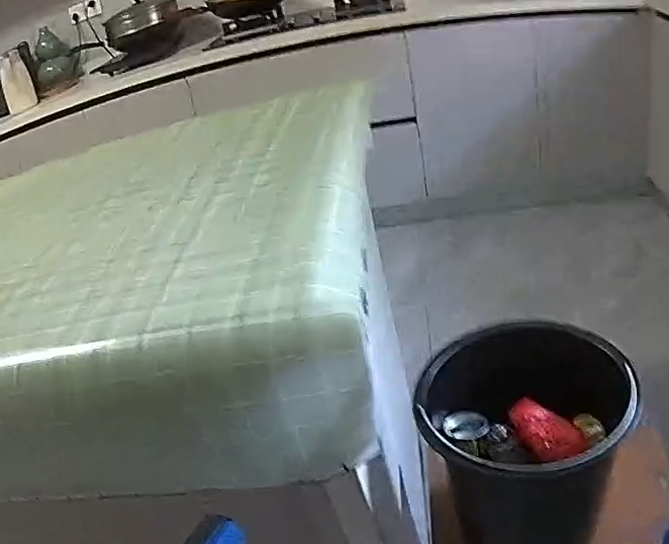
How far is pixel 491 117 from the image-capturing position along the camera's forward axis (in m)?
2.106

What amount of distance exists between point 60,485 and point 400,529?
0.433 meters

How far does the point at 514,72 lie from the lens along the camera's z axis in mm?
2007

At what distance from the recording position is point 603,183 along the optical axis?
2.195 m

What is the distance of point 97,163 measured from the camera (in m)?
0.991

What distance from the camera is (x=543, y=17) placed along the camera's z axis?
1.889 m

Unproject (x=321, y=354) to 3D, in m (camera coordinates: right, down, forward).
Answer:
(-0.010, 0.060, 0.457)

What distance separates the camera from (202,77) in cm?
207.2

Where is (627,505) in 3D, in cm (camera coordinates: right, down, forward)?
(37.7, 30.2, 70.5)

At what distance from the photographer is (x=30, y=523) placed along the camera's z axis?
877mm

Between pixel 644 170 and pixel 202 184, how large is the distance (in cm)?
194.1

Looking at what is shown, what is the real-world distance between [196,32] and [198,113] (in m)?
0.541

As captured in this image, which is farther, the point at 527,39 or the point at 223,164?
the point at 527,39

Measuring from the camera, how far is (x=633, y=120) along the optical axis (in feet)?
6.713

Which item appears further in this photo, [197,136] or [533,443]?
[197,136]

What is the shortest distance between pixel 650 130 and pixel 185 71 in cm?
168.6

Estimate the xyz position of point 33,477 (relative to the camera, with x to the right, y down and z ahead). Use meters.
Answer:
(-0.306, 0.187, 0.540)

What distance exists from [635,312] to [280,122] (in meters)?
1.245

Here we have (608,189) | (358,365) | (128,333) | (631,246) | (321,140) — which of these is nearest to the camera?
(358,365)

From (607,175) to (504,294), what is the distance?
2.452 feet

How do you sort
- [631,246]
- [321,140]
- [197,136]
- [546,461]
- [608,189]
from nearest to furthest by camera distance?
[546,461]
[321,140]
[197,136]
[631,246]
[608,189]

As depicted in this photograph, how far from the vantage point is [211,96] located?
2108 mm

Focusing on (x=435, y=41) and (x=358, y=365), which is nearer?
(x=358, y=365)
